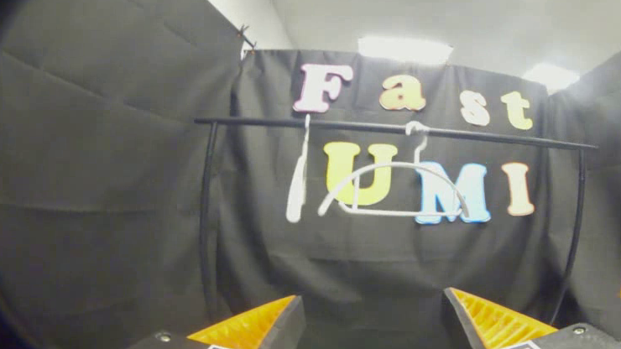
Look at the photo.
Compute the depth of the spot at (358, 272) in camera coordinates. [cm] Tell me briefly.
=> The camera sees the spot at (358, 272) at a depth of 97.0 centimeters.
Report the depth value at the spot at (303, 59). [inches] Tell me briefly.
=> From the viewpoint of this photo, the spot at (303, 59) is 55.6 inches away.
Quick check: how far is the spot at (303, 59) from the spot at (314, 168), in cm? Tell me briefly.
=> Measured in 3D, the distance from the spot at (303, 59) to the spot at (314, 168) is 75.8 centimeters.
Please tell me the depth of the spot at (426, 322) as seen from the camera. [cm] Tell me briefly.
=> In this image, the depth of the spot at (426, 322) is roughly 85.4 centimeters.
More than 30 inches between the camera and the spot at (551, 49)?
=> yes
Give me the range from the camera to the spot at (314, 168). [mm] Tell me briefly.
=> Along the camera's viewing axis, the spot at (314, 168) is 1171 millimeters out.
